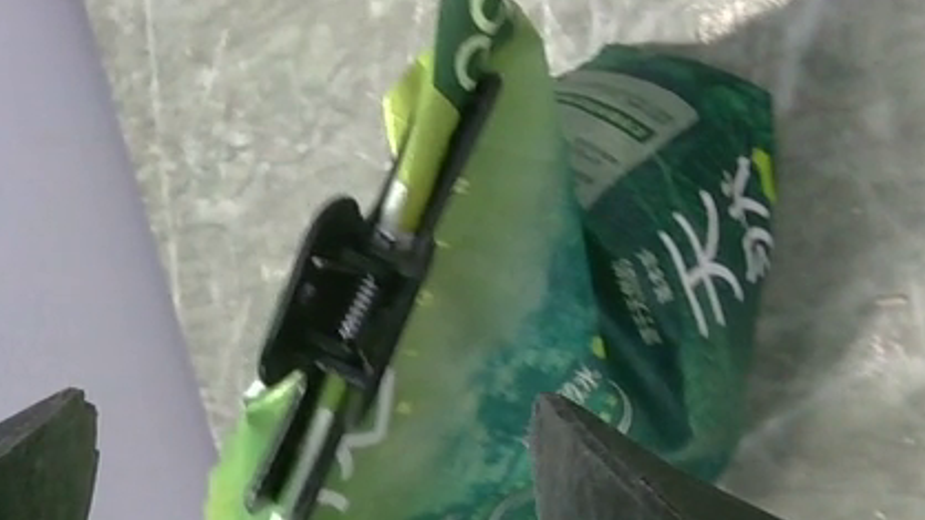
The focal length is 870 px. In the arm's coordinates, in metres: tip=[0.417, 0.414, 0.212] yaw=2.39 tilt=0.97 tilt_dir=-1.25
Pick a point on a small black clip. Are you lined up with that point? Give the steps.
Small black clip: at (359, 271)
Where the gripper would land if lowered vertically: (843, 180)
Gap right in the image ≈ -0.009 m
Gap up in the image ≈ 0.017 m (as if seen from straight overhead; perspective puts the point's pixel below the landing spot)
Image right, in the arm's axes = (cos(yaw), sin(yaw)) = (cos(2.39), sin(2.39)) = (-0.731, 0.683)
Image up, in the arm's axes = (-sin(yaw), cos(yaw)) = (-0.683, -0.731)
Move = gap right · image right + gap up · image up = -0.009 · (-0.731, 0.683) + 0.017 · (-0.683, -0.731) = (-0.005, -0.019) m
New position = tip + move = (0.417, 0.414) + (-0.005, -0.019) = (0.412, 0.395) m
Length of the move = √((-0.005)² + (-0.019)²) = 0.01965 m
Lined up (within 0.02 m)? 0.01965 < 0.02, so yes
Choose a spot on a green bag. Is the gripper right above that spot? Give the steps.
Green bag: at (596, 279)
Where the gripper would land if lowered vertically: (843, 180)
Gap right in the image ≈ -0.012 m
Gap up in the image ≈ -0.007 m
Image right, in the arm's axes = (cos(yaw), sin(yaw)) = (cos(2.39), sin(2.39)) = (-0.731, 0.683)
Image up, in the arm's axes = (-sin(yaw), cos(yaw)) = (-0.683, -0.731)
Move = gap right · image right + gap up · image up = -0.012 · (-0.731, 0.683) + (-0.007) · (-0.683, -0.731) = (0.014, -0.003) m
New position = tip + move = (0.417, 0.414) + (0.014, -0.003) = (0.431, 0.411) m
Length of the move = √(0.014² + (-0.003)²) = 0.014 m
Lined up (within 0.02 m)? 0.014 < 0.02, so yes
